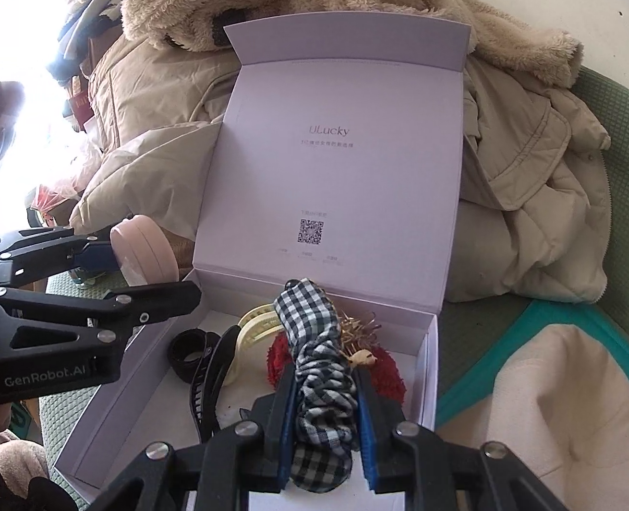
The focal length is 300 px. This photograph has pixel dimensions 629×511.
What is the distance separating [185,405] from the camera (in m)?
0.204

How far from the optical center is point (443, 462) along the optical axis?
0.055 metres

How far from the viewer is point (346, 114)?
9.24 inches

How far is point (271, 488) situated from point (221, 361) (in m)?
0.161

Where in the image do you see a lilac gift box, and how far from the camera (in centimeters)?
(134, 394), 18.8 centimeters

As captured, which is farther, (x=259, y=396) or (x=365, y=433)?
(x=259, y=396)

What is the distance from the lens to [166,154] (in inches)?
9.30

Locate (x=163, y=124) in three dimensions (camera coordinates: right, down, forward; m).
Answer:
(-0.167, -0.152, 0.277)

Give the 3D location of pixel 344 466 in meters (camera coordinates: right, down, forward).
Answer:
(0.010, 0.072, 0.083)

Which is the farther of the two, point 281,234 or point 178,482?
point 281,234

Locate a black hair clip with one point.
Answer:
(206,380)

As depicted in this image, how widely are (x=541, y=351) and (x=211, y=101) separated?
37.4 cm

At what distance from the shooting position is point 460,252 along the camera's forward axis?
265 millimetres

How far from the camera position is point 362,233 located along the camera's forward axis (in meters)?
0.226

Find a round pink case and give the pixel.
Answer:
(144,250)

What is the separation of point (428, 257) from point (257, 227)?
0.141 metres

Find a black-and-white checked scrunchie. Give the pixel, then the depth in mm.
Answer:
(321,385), 102 mm

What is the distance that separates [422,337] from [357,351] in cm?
7.3

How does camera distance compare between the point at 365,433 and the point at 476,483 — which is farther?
the point at 365,433

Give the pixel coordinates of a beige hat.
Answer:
[557, 442]

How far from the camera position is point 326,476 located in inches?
3.16

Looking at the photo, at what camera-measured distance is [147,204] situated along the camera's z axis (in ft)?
0.802
